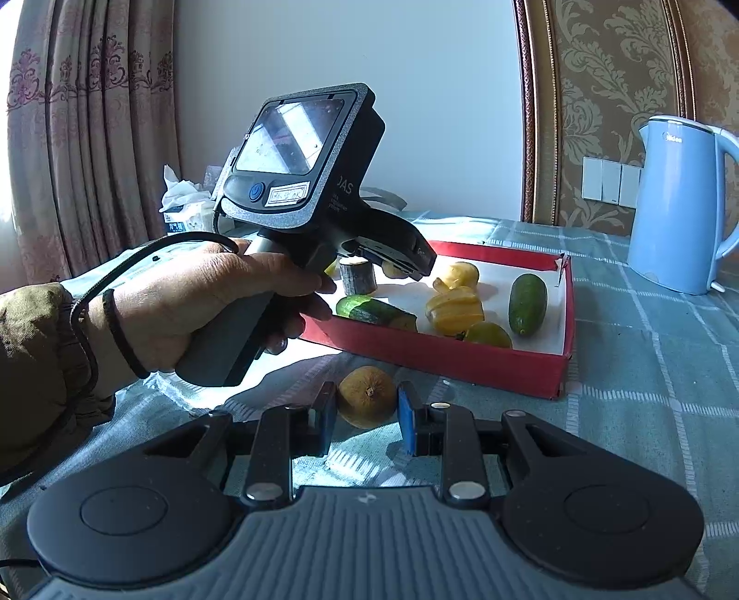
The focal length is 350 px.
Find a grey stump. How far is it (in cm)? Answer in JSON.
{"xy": [356, 276], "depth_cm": 32.4}
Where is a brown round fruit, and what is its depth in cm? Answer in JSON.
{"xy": [367, 396], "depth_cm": 12.5}
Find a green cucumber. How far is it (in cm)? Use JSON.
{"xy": [527, 303], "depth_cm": 25.0}
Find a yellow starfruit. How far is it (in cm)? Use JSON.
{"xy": [454, 308], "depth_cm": 26.7}
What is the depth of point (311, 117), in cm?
16.0
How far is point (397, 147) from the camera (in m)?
0.797
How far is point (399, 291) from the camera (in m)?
0.346
